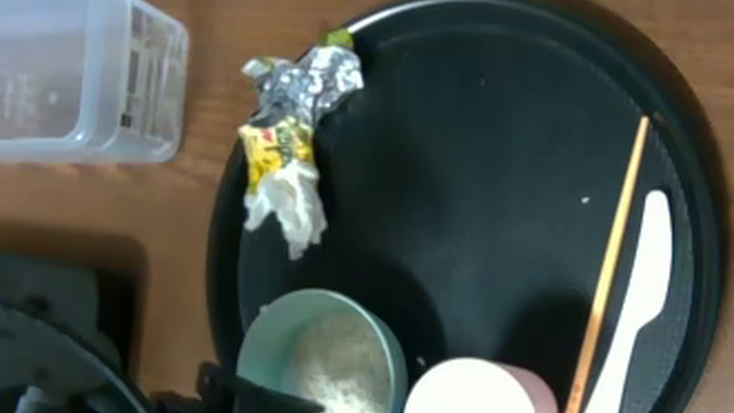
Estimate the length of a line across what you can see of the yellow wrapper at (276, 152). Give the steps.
Physical size ~ 4.9 cm
Opposite edges: (246, 158), (312, 147)
Size in pixels = sqrt((312 - 246)**2 + (158 - 147)**2) = 67 px
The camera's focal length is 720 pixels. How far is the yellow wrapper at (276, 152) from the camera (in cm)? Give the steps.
Distance = focal length * physical size / size in pixels = 720 * 4.9 / 67 = 52.7 cm
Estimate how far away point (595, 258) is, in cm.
44.8
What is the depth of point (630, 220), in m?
0.436
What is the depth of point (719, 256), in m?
0.412
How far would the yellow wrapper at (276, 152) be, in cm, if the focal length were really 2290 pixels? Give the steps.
Distance = focal length * physical size / size in pixels = 2290 * 4.9 / 67 = 167.5 cm
